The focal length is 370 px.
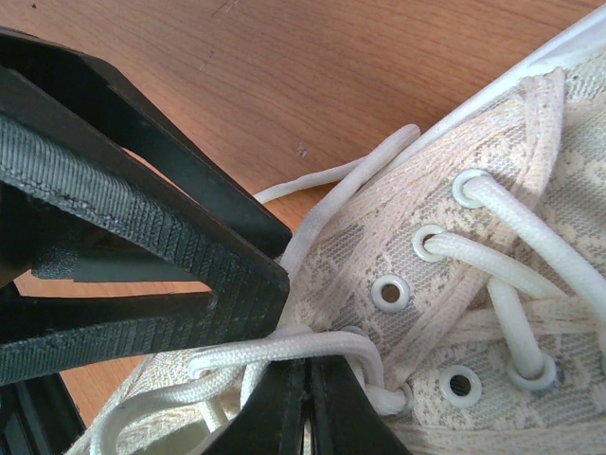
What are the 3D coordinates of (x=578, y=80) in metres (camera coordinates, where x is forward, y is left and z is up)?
(0.083, -0.062, 0.033)

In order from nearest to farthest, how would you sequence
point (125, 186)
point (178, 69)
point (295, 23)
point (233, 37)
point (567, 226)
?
point (125, 186) < point (567, 226) < point (295, 23) < point (233, 37) < point (178, 69)

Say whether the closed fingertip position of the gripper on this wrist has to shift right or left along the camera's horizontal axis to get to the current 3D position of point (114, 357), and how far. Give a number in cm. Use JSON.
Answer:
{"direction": "left", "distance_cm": 3.9}

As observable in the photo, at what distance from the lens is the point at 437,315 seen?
0.275 ft

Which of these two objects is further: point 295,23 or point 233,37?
point 233,37

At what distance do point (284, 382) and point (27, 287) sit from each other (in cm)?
28.1

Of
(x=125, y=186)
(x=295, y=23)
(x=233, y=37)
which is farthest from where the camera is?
(x=233, y=37)

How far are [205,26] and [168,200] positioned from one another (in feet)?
0.612

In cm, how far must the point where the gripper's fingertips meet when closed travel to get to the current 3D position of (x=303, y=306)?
1.3

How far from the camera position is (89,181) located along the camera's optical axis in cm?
5.9

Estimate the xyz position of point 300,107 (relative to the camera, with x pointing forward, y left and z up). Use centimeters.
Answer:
(17.1, 0.1, 5.5)

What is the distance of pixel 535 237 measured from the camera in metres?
0.076

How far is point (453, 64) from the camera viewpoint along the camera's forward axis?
0.454ft

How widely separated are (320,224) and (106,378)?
18.9cm

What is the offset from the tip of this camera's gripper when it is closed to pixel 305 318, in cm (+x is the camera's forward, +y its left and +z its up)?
(0.0, 0.1, 1.0)

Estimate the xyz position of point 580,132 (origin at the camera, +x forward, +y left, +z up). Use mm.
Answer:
(84, -63, 22)

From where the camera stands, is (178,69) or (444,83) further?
(178,69)

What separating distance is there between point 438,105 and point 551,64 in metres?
0.056

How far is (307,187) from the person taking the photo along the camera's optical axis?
0.161 m

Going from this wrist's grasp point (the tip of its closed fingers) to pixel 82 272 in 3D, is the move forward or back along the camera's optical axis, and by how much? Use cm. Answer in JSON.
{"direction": "forward", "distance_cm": 1.8}

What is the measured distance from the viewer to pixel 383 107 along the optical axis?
15.0 centimetres

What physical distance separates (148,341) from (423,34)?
0.478ft

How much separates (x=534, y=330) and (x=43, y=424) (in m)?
0.292

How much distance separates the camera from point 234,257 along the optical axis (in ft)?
0.231

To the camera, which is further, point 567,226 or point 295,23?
point 295,23

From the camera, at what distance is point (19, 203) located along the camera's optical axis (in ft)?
0.332

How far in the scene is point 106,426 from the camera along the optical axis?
87 mm
